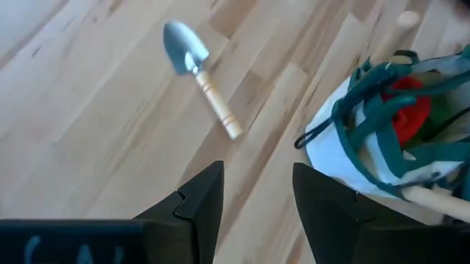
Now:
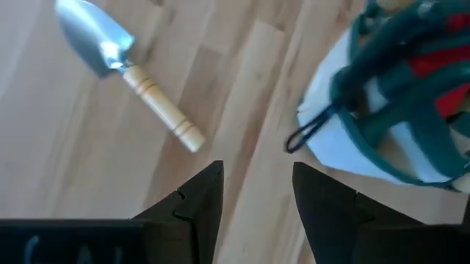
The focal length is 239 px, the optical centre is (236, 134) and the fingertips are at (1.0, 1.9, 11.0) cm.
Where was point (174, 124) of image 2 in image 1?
[223, 116]
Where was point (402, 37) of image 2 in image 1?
[378, 79]
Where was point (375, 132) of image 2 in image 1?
[356, 140]
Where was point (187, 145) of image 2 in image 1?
[229, 133]
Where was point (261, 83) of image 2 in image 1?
[285, 105]
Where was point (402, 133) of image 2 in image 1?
[372, 142]
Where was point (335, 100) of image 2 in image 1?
[334, 113]
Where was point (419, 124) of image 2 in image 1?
[382, 135]
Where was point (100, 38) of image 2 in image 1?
[187, 48]
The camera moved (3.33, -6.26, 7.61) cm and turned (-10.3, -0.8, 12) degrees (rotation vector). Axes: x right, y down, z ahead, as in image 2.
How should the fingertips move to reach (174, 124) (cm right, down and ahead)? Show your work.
Same point in image 1: (223, 116)
Lens distortion: small
With the camera's turn undone = (223, 116) rotated by (10.3, 0.8, -12) degrees = (218, 75)
Parallax in y = 75 - 124 = -49 px
Pixels from centre = 75 - 134 = -59 px
Depth = (focal length * move down - pixels from centre * move ahead) / parallax = (239 * (-6.26) - (-59) * 7.61) / (-49) = (-1496.14 - (-448.99)) / (-49) = -1047.15 / (-49) = 21.4 cm
Right of the camera = (x - centre x) * depth / focal length = (174 - 236) * 21.4 / 239 = -5.6 cm
Down from the camera = (y - centre y) * depth / focal length = (124 - 134) * 21.4 / 239 = -0.9 cm
From the fingertips = (right, down, depth) - fingertips = (-5.6, -0.9, 21.4) - (1.0, 1.9, 11.0) = (-6.6, -2.8, 10.4) cm
Would closing now pinch that exact spot? no
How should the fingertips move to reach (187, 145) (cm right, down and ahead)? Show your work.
Same point in image 1: (229, 133)
Lens distortion: small
With the camera's turn undone = (229, 133) rotated by (10.3, 0.8, -12) degrees = (228, 91)
Parallax in y = 91 - 145 = -54 px
Pixels from centre = 91 - 134 = -43 px
Depth = (focal length * move down - pixels from centre * move ahead) / parallax = (239 * (-6.26) - (-43) * 7.61) / (-54) = (-1496.14 - (-327.23)) / (-54) = -1168.91 / (-54) = 21.6 cm
Right of the camera = (x - centre x) * depth / focal length = (187 - 236) * 21.6 / 239 = -4.4 cm
Down from the camera = (y - centre y) * depth / focal length = (145 - 134) * 21.6 / 239 = 1.0 cm
From the fingertips = (right, down, depth) - fingertips = (-4.4, 1.0, 21.6) - (1.0, 1.9, 11.0) = (-5.4, -0.9, 10.6) cm
Would closing now pinch that exact spot? no
